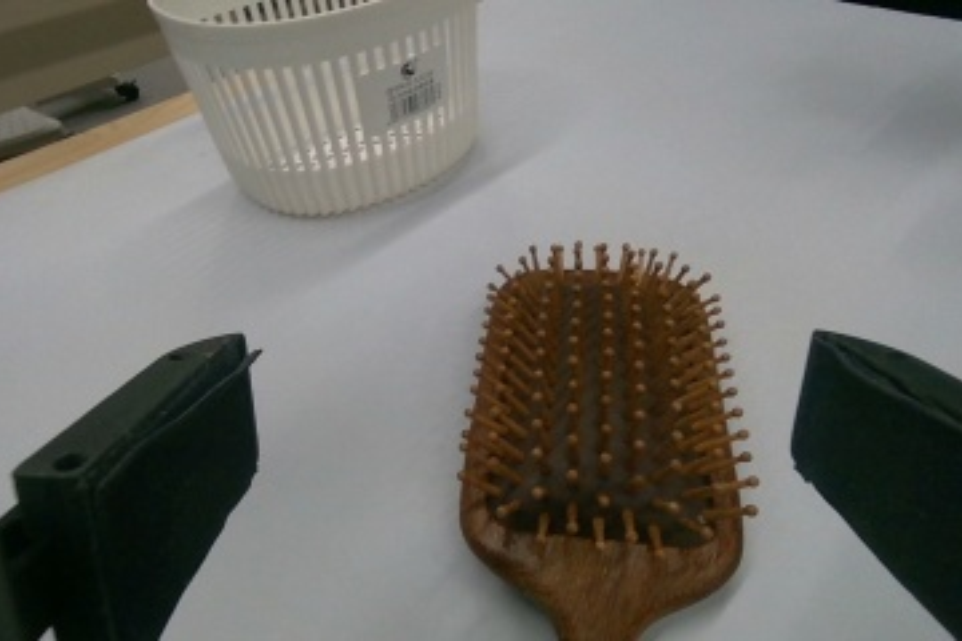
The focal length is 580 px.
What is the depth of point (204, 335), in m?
0.26
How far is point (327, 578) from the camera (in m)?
0.18
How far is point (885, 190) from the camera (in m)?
0.29
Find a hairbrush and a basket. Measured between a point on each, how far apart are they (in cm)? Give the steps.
Hairbrush: at (602, 401), depth ≈ 16.8 cm
Basket: at (322, 102), depth ≈ 25.9 cm
Gap across the image ≈ 15.9 cm
Depth gap = 25.9 − 16.8 = 9.1 cm
Straight-line distance = √(gap across the image² + depth gap²) = √(15.9² + 9.1²) = 18.3 cm
